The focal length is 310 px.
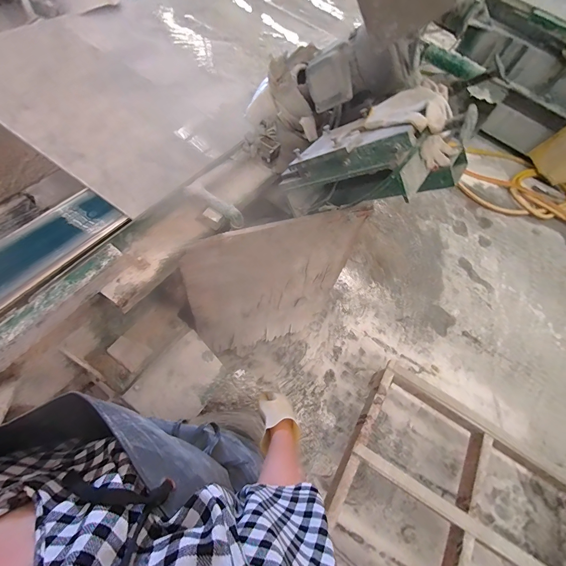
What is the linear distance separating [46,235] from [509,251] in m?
2.35

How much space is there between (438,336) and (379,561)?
975 mm

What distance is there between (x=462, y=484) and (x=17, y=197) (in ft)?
6.42

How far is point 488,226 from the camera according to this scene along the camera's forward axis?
6.743 feet

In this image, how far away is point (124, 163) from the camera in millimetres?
759

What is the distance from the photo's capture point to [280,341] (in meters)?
1.40

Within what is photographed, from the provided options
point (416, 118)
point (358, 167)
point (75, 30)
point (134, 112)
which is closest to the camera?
point (416, 118)

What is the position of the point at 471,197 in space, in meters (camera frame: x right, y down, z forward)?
(1.365, -0.615, 2.205)

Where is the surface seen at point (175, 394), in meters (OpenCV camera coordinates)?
(-0.317, 0.329, 0.898)

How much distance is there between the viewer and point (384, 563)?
1101mm

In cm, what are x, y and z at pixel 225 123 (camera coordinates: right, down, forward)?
(-17.4, -47.9, 91.7)

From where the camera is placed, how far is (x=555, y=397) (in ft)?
4.96

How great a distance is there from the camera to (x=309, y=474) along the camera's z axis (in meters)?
1.20

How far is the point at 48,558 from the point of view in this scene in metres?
0.16

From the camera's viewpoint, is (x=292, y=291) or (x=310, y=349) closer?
(x=292, y=291)

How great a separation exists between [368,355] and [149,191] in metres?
1.18

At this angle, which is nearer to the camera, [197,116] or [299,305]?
[197,116]

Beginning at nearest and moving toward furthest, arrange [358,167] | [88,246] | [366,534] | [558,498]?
[358,167]
[88,246]
[366,534]
[558,498]

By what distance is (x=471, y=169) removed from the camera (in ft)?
7.62

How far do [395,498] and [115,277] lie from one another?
4.217 ft

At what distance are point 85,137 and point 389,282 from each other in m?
1.49

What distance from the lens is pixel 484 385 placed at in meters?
1.46

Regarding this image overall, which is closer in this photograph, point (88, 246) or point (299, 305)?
point (88, 246)
